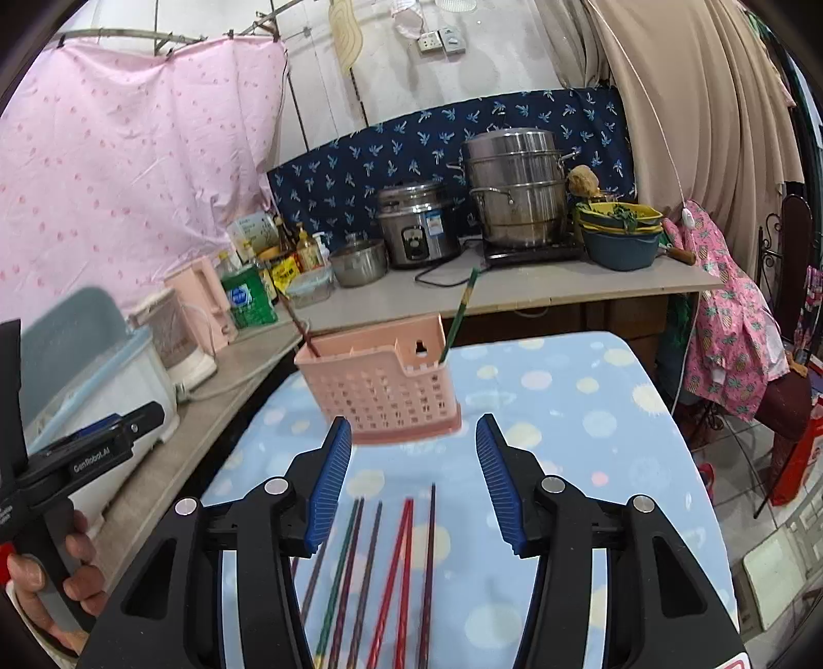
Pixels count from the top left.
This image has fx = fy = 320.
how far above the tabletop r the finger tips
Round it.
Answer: 21cm
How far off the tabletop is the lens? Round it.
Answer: 31cm
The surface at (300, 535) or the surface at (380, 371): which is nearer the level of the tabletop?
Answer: the surface at (380, 371)
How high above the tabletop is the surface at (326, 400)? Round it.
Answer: 8cm
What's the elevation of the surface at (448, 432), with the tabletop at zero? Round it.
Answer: 0cm
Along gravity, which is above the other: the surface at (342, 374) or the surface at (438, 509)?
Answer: the surface at (342, 374)
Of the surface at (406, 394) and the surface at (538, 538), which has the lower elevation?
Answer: the surface at (406, 394)
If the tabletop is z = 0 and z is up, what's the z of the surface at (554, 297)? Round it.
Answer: 3cm
